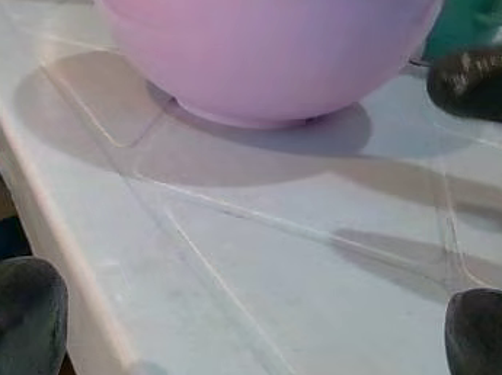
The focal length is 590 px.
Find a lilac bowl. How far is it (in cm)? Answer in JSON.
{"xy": [256, 10], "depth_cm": 17.9}
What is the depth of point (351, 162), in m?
0.223
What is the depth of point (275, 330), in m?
0.145
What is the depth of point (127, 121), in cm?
23.2
